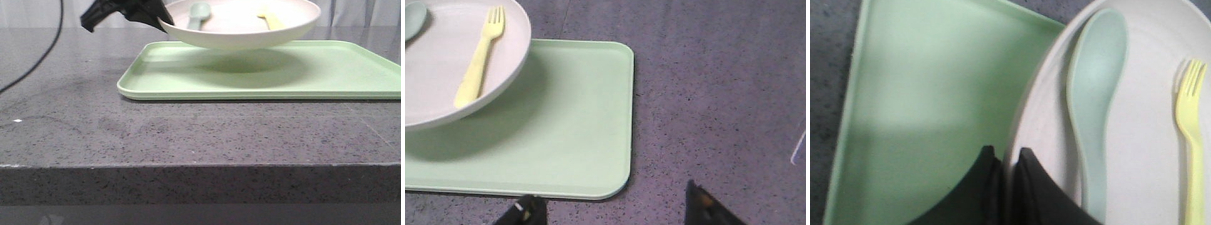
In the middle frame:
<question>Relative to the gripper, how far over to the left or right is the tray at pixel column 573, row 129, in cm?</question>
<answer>4.2 centimetres left to line up with the tray at pixel column 573, row 129.</answer>
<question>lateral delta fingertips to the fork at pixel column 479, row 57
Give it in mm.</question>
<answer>It comes to 165 millimetres left.</answer>
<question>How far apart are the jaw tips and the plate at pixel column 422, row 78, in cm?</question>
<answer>42.0 centimetres from the fingertips.</answer>
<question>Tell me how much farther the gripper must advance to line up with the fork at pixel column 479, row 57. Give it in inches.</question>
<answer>That'd be 13.6 inches.</answer>
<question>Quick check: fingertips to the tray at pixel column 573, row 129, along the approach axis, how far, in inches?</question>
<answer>Around 10.7 inches to go.</answer>
